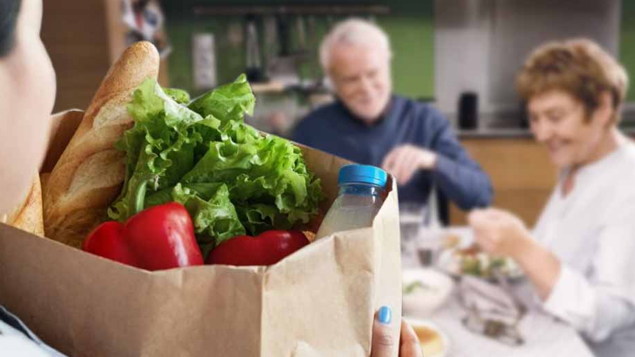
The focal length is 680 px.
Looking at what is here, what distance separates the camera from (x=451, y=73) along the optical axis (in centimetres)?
365

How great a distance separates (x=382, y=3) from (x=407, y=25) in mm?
175

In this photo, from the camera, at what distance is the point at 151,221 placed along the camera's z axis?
50cm

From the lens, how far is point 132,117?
0.58 metres

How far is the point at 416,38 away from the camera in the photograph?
3.65m

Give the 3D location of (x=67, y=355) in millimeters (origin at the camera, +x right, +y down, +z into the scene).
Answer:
(-177, 125, 486)

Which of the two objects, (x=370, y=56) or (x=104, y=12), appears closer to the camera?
(x=370, y=56)

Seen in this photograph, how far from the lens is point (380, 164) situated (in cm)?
252

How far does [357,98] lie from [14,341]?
216 centimetres

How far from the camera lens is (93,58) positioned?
2.93 m

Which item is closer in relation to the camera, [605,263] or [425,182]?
[605,263]

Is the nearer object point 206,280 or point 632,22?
point 206,280

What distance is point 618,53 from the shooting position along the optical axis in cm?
354

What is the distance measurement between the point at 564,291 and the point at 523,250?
133 millimetres

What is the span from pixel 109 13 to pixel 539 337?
2310 millimetres

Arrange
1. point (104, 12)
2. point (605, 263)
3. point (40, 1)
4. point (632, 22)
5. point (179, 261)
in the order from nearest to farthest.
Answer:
1. point (40, 1)
2. point (179, 261)
3. point (605, 263)
4. point (104, 12)
5. point (632, 22)

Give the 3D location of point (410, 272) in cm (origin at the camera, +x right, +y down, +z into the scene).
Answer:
(22, 22, 156)

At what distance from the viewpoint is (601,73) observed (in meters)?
1.68

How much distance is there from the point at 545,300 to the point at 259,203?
0.95 metres

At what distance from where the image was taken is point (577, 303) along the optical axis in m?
1.36

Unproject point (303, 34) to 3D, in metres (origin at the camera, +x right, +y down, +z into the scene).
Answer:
(-0.07, -0.76, 3.59)

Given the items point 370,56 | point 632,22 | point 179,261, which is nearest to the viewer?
point 179,261

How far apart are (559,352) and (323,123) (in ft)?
5.18
